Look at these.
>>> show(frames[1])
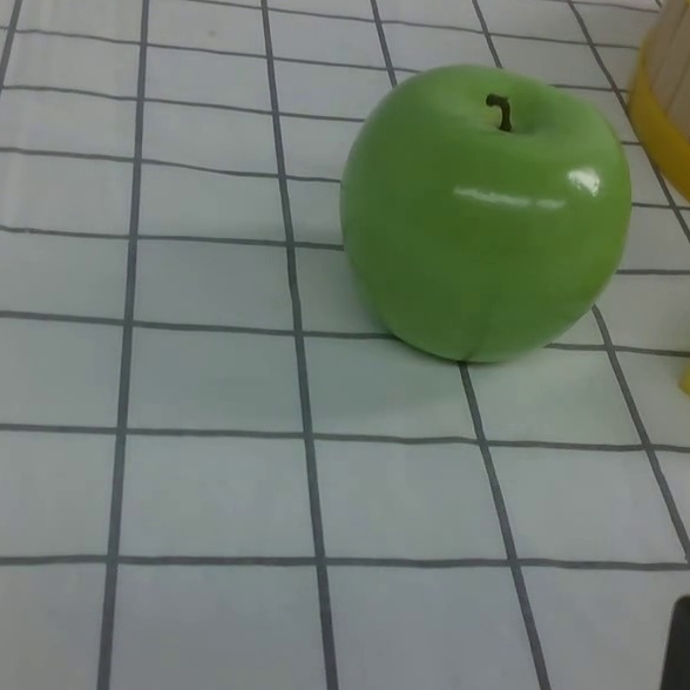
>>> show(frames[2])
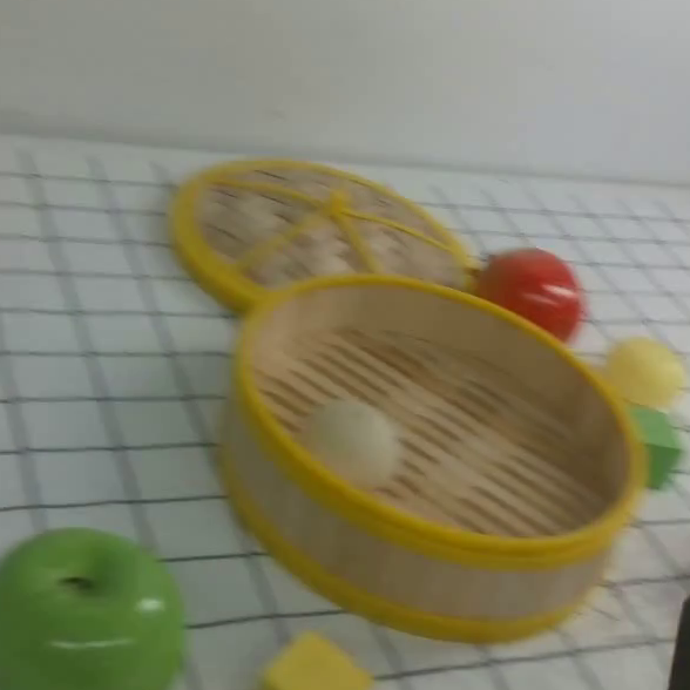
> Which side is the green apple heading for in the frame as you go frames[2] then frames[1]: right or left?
right
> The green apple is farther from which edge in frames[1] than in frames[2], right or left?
left
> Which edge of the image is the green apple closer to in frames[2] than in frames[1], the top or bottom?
bottom
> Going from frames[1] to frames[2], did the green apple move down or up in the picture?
down
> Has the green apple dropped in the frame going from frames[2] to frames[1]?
no
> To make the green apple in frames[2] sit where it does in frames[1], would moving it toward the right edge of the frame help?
yes
